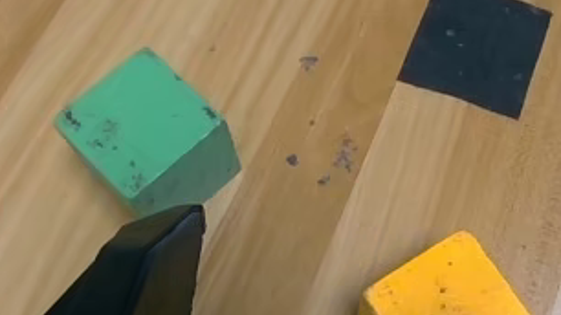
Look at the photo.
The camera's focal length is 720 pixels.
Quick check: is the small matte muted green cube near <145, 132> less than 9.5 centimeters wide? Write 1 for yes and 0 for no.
1

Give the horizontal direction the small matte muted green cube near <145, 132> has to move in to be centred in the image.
right

